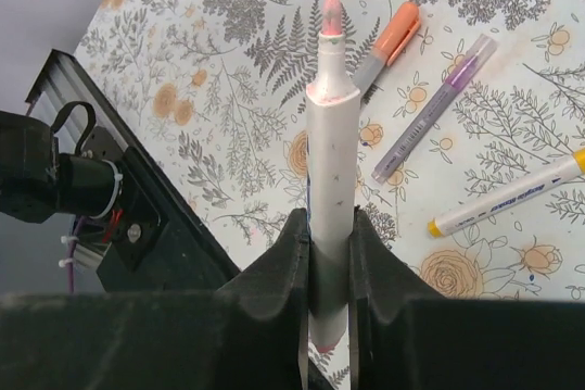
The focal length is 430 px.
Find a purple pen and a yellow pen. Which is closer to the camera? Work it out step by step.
Purple pen: at (433, 110), depth ≈ 28.3 cm
Yellow pen: at (532, 185), depth ≈ 24.0 cm
Comparison: 24.0 < 28.3
Closer to the camera: yellow pen
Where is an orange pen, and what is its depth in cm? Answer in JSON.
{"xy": [385, 47], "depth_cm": 30.2}
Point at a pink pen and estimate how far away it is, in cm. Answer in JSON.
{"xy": [331, 128], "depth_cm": 9.5}
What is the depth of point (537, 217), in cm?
24.4
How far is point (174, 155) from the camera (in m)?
0.436
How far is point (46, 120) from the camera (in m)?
0.622
